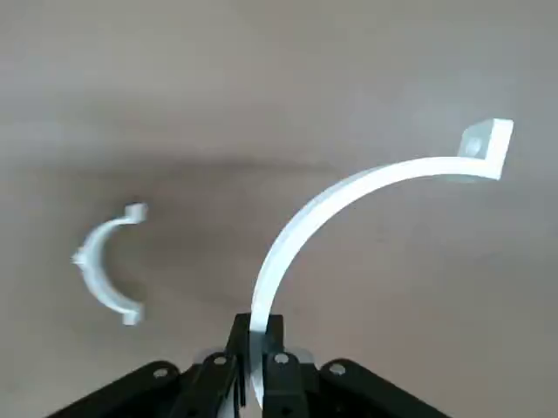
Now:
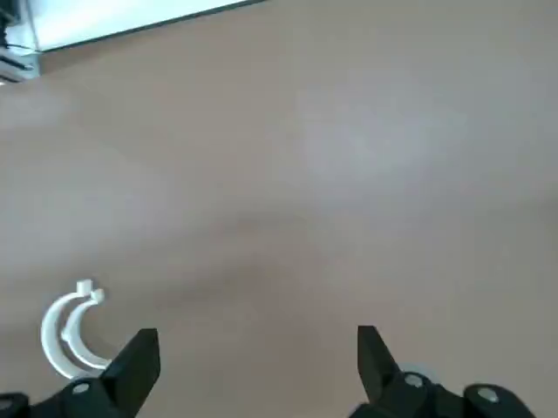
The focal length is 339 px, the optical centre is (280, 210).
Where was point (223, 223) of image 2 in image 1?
hidden
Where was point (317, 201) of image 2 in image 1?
[535, 180]
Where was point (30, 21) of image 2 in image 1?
out of view
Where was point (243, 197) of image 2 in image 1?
[427, 142]
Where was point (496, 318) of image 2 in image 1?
out of view
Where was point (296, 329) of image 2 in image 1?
[432, 345]
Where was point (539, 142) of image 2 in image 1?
out of view
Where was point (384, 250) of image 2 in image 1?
out of view
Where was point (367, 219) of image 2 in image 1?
out of view
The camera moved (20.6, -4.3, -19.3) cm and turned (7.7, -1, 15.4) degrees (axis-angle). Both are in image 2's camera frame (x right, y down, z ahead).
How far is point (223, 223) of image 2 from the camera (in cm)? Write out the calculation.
Match in image 1: hidden, so can't triangulate
Estimated depth ≈ 56.7 cm
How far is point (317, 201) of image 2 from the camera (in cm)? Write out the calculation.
Match in image 1: (535, 180)
Lens distortion: small
With the camera's turn undone = (535, 180) rotated by (-7.7, 1, -15.4) degrees = (529, 158)
Disparity in x = 529 - 317 = 212 px
Pixels from centre = 529 - 280 = 249 px
Depth = (focal length × move right - pixels from centre × move ahead) / disparity = (339 × 20.6 - 249 × (-19.3)) / 212 = (6983.4 - (-4805.7)) / 212 = 11789.1 / 212 = 55.6 cm
